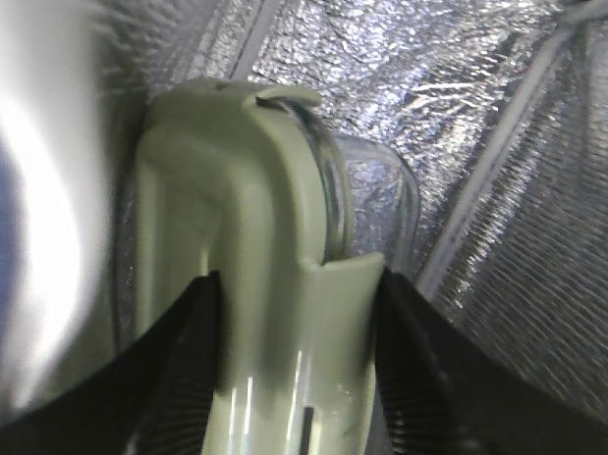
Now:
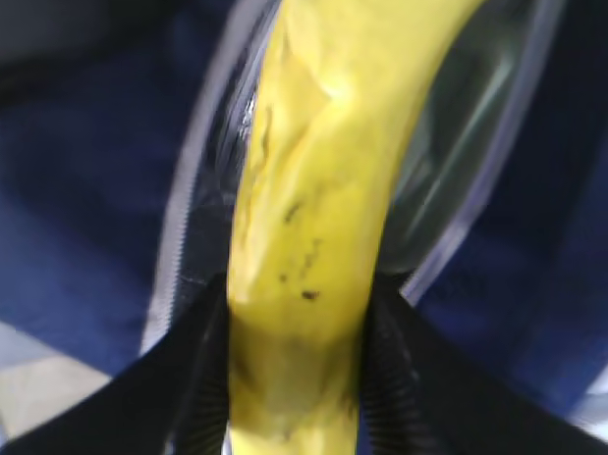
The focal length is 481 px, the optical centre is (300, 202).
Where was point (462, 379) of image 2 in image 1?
on the gripper
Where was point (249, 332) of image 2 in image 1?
moved
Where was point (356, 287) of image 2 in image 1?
moved
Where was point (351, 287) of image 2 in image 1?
moved
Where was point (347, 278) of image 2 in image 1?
moved
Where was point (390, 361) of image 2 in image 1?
on the gripper
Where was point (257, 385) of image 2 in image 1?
moved
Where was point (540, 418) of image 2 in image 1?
on the gripper
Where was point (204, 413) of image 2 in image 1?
on the gripper
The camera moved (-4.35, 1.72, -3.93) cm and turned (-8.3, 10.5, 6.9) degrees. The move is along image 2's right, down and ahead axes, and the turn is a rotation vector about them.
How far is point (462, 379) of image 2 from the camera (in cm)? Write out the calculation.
Same point in image 1: it moves with the camera, so can't triangulate
Estimated depth ≈ 7.4 cm
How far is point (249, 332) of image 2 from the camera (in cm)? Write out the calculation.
Same point in image 1: it moved, so can't triangulate
Estimated depth ≈ 9.9 cm
